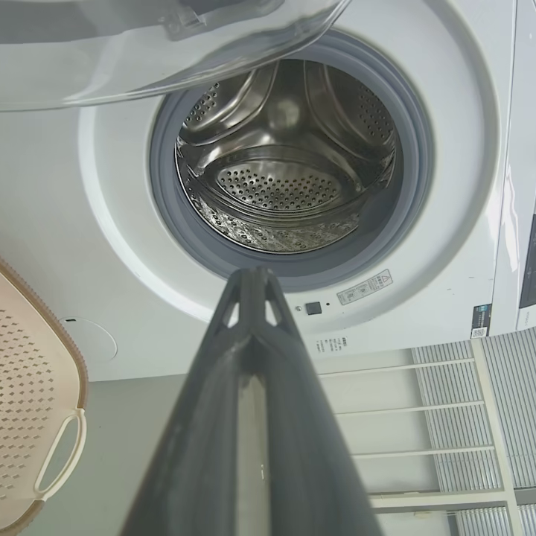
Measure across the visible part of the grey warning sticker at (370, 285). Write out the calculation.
Physical size ~ 8.2 cm
Endpoints: (339, 301), (390, 276)
Size in pixels = sqrt((390 - 339)**2 + (301 - 276)**2) = 57 px
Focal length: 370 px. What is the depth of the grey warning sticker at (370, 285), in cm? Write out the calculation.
Distance = focal length * physical size / size in pixels = 370 * 8.2 / 57 = 53.2 cm
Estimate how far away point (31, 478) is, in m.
0.44
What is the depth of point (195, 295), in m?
0.56
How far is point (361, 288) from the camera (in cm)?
53.3
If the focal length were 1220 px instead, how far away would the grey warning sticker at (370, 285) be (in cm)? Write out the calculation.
Distance = focal length * physical size / size in pixels = 1220 * 8.2 / 57 = 175.5 cm
